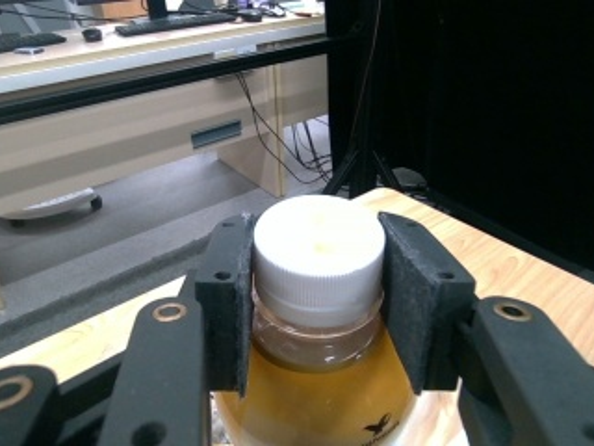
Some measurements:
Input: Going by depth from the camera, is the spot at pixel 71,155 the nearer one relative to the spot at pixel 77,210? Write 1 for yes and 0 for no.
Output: 1
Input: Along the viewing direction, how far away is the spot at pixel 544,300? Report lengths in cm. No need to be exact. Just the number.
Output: 48
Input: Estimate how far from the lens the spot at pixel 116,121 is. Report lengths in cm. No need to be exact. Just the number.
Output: 131
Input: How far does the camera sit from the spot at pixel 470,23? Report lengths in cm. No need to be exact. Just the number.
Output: 130
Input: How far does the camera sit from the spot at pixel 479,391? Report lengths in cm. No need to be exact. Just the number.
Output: 7
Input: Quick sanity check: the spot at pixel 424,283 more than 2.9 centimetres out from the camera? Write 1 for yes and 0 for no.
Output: 1
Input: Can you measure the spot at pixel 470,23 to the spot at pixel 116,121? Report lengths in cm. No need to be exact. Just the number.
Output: 119
